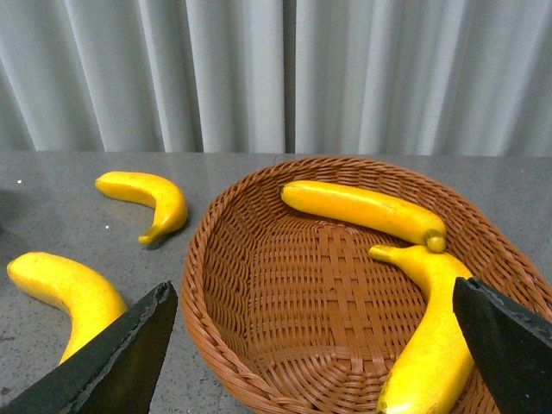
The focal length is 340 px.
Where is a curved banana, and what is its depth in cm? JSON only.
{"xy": [385, 213], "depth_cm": 35.6}
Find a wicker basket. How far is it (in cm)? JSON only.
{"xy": [302, 323], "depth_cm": 27.9}
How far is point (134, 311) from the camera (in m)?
0.086
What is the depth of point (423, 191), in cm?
37.8
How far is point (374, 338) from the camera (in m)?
0.267
